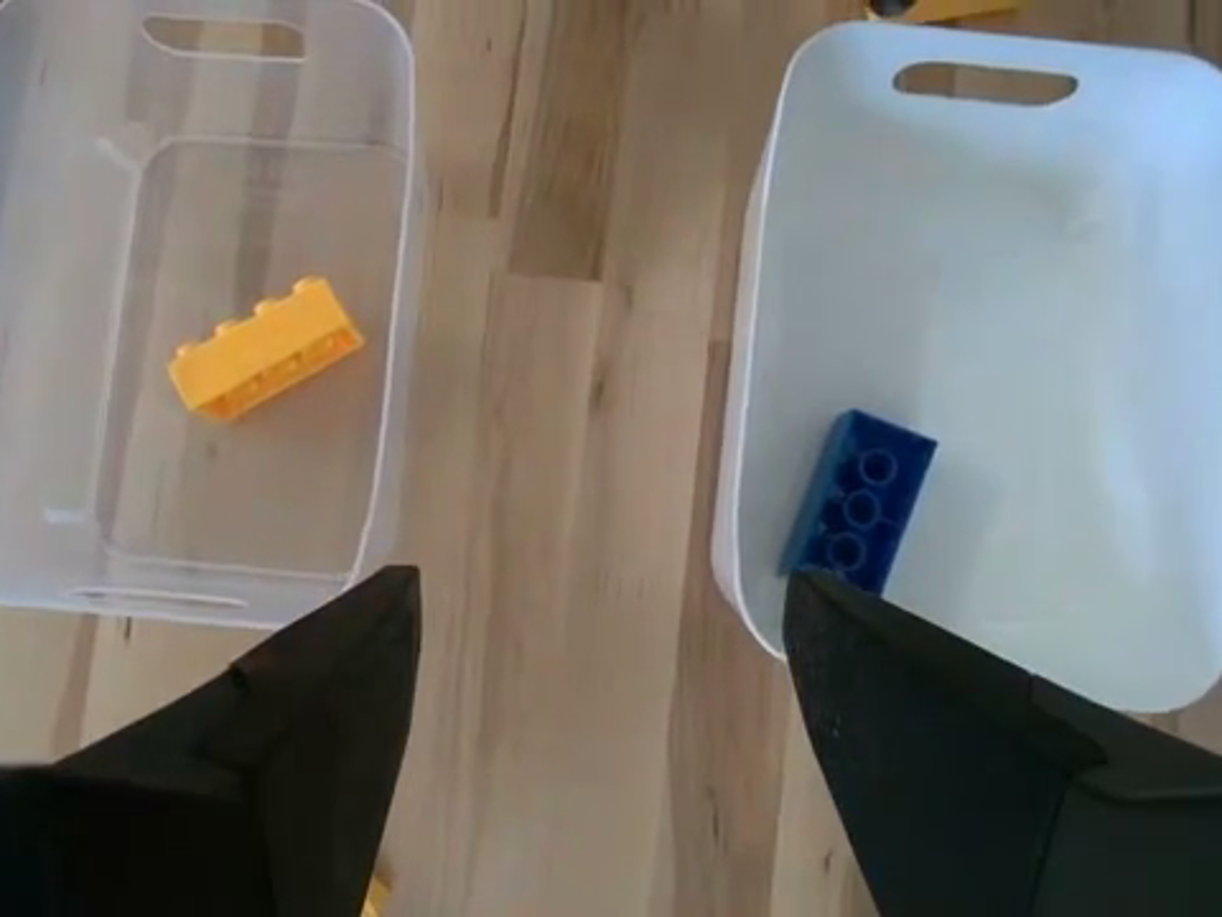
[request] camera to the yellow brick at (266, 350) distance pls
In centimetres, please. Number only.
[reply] 29
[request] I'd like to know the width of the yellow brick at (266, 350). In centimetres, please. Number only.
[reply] 3
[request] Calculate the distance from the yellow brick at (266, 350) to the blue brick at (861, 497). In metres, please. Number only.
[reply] 0.22
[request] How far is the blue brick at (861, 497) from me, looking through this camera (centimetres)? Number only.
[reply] 29
